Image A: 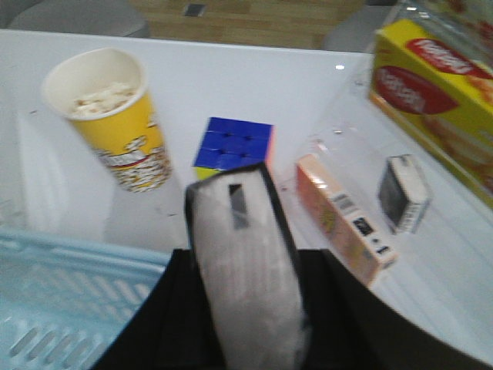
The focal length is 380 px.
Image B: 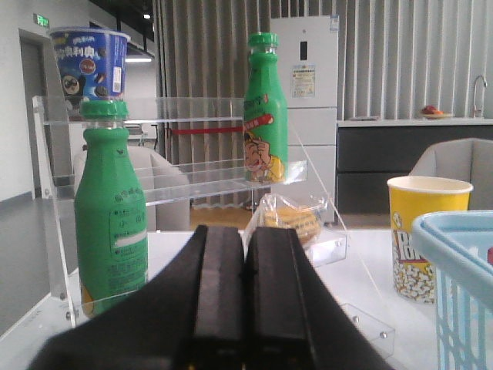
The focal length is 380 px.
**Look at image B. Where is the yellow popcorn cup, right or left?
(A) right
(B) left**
(A) right

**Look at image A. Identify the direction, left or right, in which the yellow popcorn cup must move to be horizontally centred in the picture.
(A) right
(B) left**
(A) right

